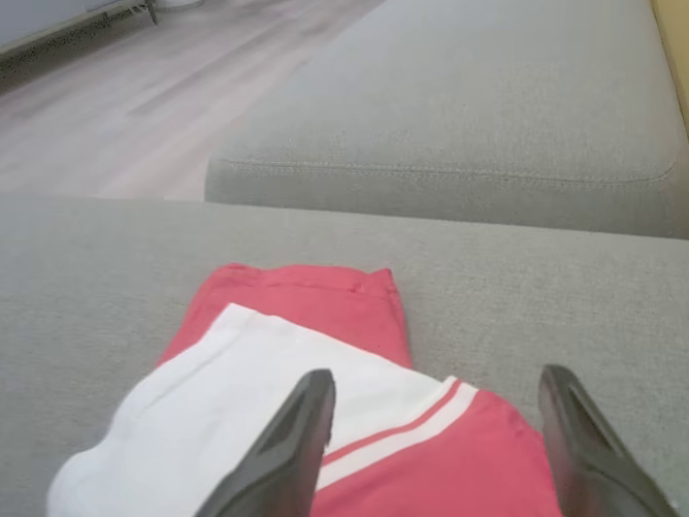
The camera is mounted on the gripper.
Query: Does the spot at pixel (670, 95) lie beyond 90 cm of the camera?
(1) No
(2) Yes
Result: (1) No
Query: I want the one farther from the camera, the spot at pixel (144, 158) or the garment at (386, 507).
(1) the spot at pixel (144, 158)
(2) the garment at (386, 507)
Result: (1) the spot at pixel (144, 158)
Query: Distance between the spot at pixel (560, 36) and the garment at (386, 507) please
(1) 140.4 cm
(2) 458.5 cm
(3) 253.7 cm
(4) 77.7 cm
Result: (4) 77.7 cm
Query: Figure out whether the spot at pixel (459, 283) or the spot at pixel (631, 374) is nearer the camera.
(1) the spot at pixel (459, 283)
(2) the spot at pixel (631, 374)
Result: (2) the spot at pixel (631, 374)
